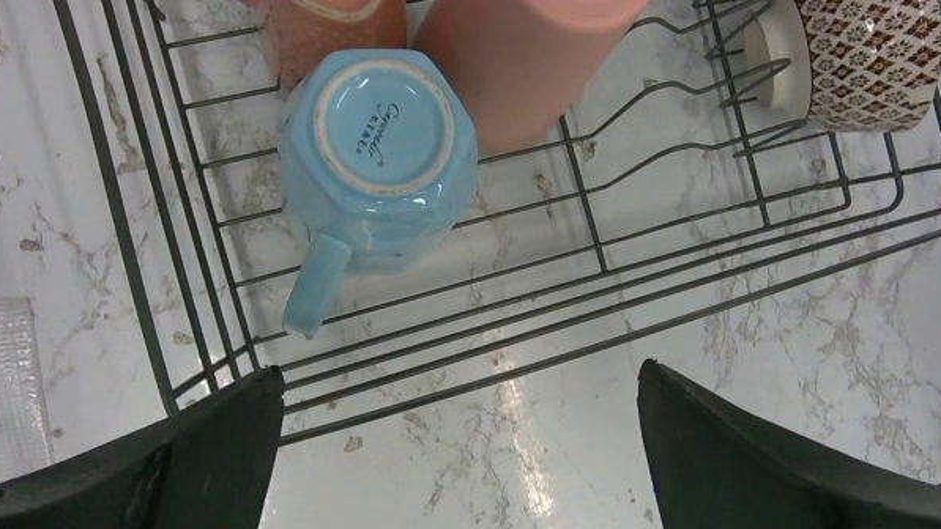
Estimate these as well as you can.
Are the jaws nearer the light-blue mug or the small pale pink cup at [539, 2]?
light-blue mug
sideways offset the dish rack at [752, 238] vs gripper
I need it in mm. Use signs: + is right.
182
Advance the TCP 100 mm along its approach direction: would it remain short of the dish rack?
Yep.
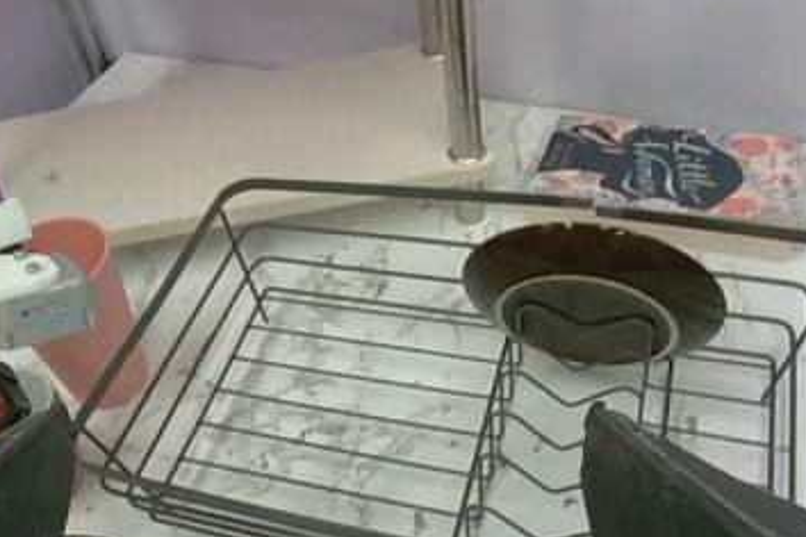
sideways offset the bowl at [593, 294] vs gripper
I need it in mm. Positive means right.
152
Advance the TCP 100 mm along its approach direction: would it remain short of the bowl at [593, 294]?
Yep.
